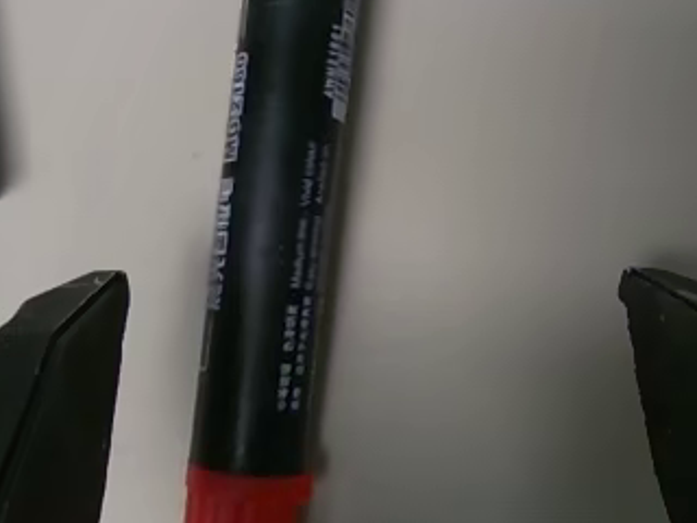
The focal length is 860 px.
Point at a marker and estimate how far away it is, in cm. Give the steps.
Pixel: (295, 44)
Opposite edges: (214, 239), (327, 250)
Size in pixels = sqrt((327 - 214)^2 + (250 - 239)^2) = 114 px
Physical size ≈ 1.7 cm
Depth = focal length * physical size / size in pixels = 860 * 1.7 / 114 = 12.8 cm
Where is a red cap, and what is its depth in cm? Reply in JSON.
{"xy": [242, 515], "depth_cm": 12.5}
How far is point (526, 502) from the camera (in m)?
0.130
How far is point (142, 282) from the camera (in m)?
0.142
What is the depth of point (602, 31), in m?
0.132
